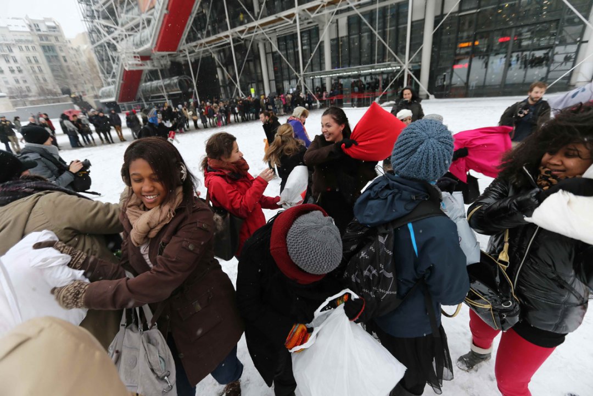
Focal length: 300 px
Need depth of the blue knit hat located at x=423, y=150 from the camera.
A) 950 mm
B) 4486 mm
C) 2064 mm
-> A
how far is the red pillow located at x=375, y=135 from the black handbag located at x=493, y=290 in real life
A) 233 mm
B) 1753 mm
C) 894 mm
D) 456 mm
-> C
Tell me: the knitted pom-pom hat located at x=305, y=243 or the scarf located at x=150, y=216, which is nearer the camera?
A) the scarf
B) the knitted pom-pom hat
-> B
Tell me how far into the scene the black handbag located at x=493, y=290 sits, measured from the camera.
A) 1126 mm
B) 2979 mm
C) 1832 mm
-> A
